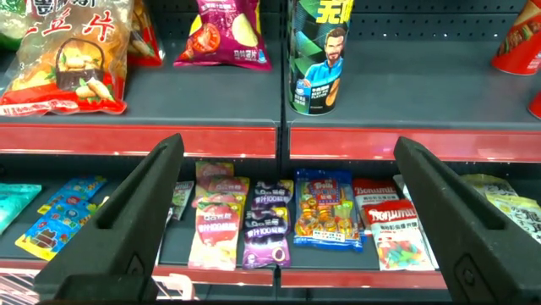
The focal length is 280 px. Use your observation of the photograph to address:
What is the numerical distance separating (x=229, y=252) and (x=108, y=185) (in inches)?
19.07

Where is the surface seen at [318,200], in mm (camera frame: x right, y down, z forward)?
(131, 109, 734)

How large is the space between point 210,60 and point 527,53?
1.662ft

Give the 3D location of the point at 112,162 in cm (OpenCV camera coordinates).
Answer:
(-50.9, 1.0, 89.8)

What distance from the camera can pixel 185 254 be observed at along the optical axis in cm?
67.2

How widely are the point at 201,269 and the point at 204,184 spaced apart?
0.248 metres

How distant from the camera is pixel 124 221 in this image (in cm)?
8.0

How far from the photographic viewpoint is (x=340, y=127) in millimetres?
349

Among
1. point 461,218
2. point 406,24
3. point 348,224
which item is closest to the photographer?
point 461,218

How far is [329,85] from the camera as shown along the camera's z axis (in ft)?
1.114

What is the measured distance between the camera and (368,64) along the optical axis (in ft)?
1.599

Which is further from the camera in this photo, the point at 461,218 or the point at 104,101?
the point at 104,101

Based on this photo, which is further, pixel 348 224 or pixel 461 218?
pixel 348 224

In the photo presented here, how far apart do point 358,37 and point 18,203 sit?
1073mm

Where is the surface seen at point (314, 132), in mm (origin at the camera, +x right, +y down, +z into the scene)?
(57, -33, 348)

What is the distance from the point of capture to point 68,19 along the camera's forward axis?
0.392 m

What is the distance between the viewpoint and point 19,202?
85.8cm

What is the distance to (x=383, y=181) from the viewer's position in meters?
0.797

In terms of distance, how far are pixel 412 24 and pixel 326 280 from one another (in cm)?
58.2

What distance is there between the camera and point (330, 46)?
307 millimetres

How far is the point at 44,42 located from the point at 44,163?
724mm

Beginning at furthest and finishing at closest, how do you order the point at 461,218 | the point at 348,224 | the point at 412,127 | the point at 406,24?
the point at 348,224 → the point at 406,24 → the point at 412,127 → the point at 461,218
